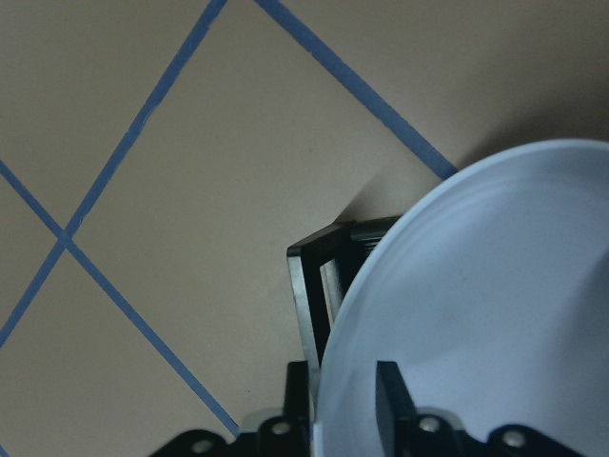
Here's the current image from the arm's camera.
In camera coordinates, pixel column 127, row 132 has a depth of 12 inches.
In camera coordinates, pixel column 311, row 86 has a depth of 10 inches.
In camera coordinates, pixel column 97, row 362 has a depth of 14 inches.
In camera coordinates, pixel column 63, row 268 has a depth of 14 inches.
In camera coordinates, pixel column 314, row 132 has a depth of 11 inches.
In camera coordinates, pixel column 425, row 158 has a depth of 10 inches.
